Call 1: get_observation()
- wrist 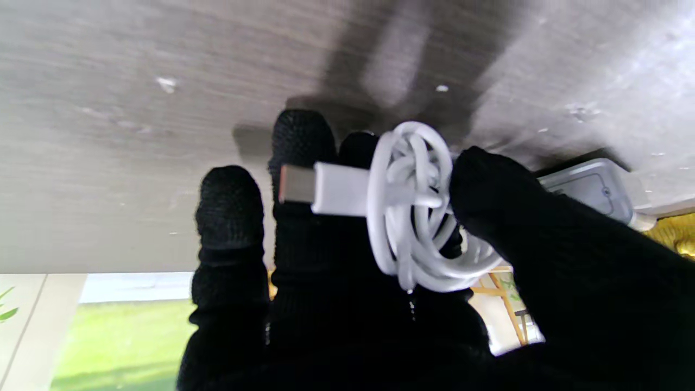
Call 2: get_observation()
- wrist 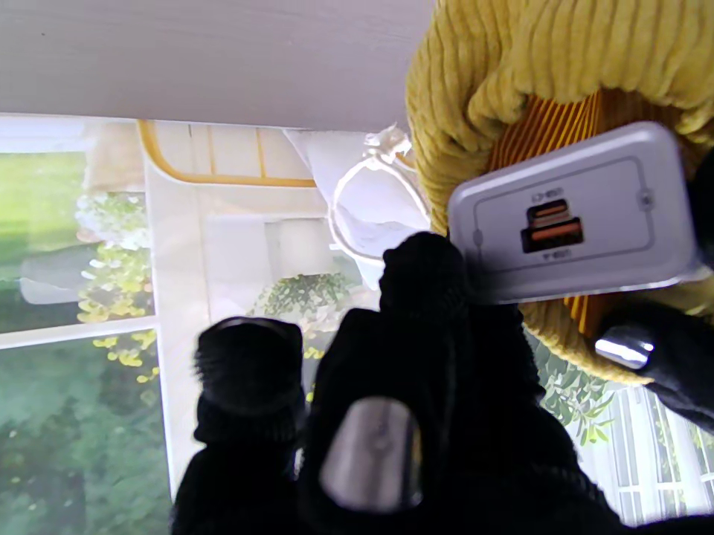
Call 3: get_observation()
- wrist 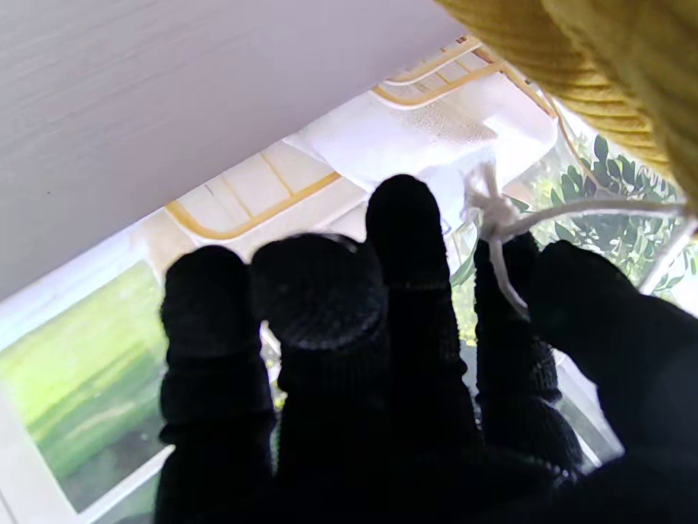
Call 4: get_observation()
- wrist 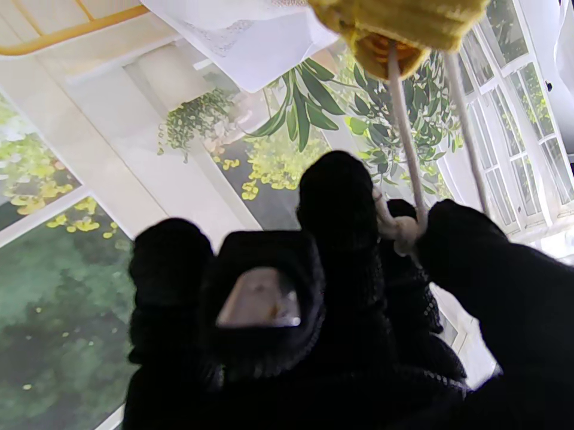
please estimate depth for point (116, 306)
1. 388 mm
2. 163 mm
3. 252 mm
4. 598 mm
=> 1. 388 mm
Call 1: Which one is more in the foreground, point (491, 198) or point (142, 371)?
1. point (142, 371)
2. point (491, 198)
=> 2. point (491, 198)
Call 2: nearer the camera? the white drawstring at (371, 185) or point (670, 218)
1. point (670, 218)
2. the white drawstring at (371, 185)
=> 1. point (670, 218)
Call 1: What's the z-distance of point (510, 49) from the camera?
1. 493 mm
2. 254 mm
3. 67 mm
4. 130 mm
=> 3. 67 mm
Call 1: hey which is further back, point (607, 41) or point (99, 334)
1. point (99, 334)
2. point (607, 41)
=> 1. point (99, 334)
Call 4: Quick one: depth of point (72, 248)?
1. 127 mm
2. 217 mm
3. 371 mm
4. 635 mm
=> 3. 371 mm
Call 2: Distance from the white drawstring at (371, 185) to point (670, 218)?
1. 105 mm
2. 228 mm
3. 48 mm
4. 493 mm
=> 4. 493 mm
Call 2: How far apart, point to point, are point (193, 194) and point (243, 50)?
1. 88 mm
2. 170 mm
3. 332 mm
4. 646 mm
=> 2. 170 mm
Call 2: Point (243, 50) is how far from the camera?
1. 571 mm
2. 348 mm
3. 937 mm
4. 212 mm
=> 2. 348 mm
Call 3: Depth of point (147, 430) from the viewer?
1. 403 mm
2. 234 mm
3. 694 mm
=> 1. 403 mm
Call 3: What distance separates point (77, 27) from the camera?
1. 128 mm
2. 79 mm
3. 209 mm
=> 3. 209 mm
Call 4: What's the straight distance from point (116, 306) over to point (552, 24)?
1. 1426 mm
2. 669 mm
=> 1. 1426 mm
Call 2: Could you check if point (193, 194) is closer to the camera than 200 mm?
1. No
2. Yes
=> 1. No
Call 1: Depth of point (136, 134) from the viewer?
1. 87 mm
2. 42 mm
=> 1. 87 mm
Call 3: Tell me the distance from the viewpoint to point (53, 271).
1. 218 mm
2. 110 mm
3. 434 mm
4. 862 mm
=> 3. 434 mm
